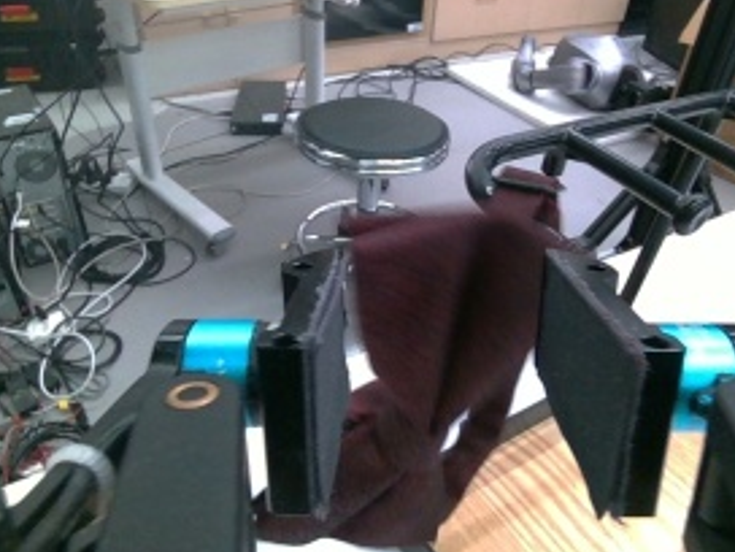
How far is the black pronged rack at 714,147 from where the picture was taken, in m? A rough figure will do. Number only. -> 0.19
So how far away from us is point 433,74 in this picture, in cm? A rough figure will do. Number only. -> 265
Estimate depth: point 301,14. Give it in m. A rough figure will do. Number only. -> 1.78
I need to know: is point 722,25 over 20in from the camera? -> yes
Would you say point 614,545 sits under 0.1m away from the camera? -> no
